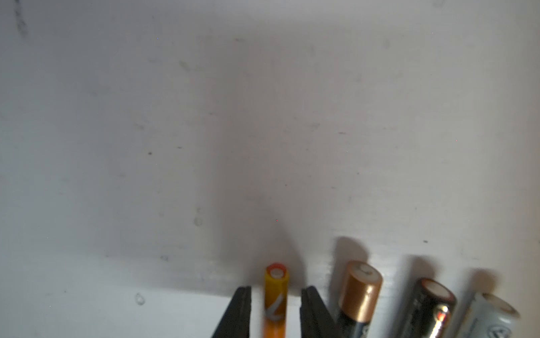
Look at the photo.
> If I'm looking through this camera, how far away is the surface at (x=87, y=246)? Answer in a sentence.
The range from the camera to the surface at (x=87, y=246) is 97 mm.
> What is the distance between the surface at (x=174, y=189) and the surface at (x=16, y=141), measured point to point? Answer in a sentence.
A string stretched from the surface at (x=174, y=189) to the surface at (x=16, y=141) would measure 61 mm.
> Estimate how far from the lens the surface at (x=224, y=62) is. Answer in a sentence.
Along the camera's viewing axis, the surface at (x=224, y=62) is 80 mm out.
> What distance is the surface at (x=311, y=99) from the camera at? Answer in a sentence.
From the lens, the surface at (x=311, y=99) is about 81 mm away.
